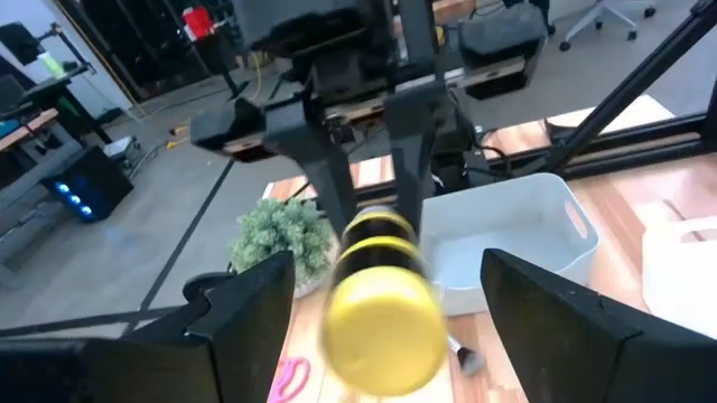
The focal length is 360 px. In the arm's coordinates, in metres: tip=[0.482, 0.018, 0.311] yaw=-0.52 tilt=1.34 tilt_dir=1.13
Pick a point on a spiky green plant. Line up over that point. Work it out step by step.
Spiky green plant: at (282, 225)
Going straight down, the gripper lands at: (394, 268)
Offset right in the picture ≈ -0.173 m
Offset up in the picture ≈ 0.289 m
Picture right, in the arm's axes = (cos(yaw), sin(yaw)) = (cos(-0.52), sin(-0.52)) = (0.868, -0.497)
Picture up, in the arm's axes = (-sin(yaw), cos(yaw)) = (0.497, 0.868)
Move = offset right · picture right + offset up · picture up = -0.173 · (0.868, -0.497) + 0.289 · (0.497, 0.868) = (-0.007, 0.337) m
New position = tip + move = (0.482, 0.018) + (-0.007, 0.337) = (0.475, 0.355) m
Distance to move = √((-0.007)² + 0.337²) = 0.337 m
Already lined up (within 0.02 m)? 0.337 ≥ 0.02, so no
